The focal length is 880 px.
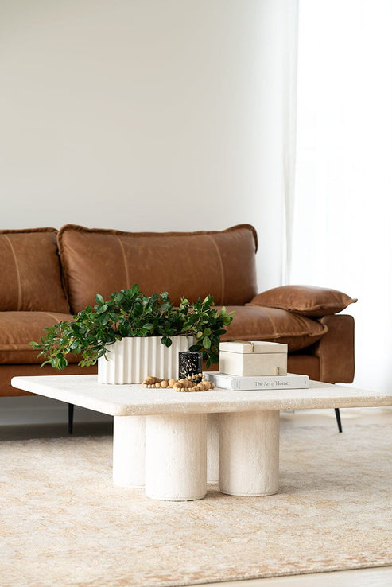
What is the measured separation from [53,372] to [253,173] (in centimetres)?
193

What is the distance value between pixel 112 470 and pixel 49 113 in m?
2.15

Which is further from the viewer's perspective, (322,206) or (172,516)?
(322,206)

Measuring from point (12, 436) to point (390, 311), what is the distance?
2188 millimetres

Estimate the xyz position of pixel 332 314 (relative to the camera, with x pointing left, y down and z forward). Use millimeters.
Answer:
(-599, 92, 3838)

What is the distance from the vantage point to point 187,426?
2343 mm

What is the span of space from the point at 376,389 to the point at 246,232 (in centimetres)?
116

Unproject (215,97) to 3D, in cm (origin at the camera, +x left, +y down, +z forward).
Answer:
(-10, -106, 475)

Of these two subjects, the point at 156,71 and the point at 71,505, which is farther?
the point at 156,71

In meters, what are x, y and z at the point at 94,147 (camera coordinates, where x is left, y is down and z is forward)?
(0.52, -0.74, 4.46)

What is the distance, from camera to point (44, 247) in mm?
3977

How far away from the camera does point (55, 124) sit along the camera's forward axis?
4.38 metres

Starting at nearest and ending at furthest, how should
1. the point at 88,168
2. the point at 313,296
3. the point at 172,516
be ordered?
the point at 172,516
the point at 313,296
the point at 88,168

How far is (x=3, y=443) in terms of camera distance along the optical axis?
136 inches

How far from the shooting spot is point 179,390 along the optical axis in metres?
2.38

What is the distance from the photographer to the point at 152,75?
15.1 feet

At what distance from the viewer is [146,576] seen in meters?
1.70

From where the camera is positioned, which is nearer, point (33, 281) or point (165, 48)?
point (33, 281)

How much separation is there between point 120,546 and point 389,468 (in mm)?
1313

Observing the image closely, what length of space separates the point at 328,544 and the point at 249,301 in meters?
2.38

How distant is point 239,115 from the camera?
15.8 ft

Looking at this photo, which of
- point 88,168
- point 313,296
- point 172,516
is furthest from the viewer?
point 88,168

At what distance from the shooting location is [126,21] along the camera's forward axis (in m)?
4.55
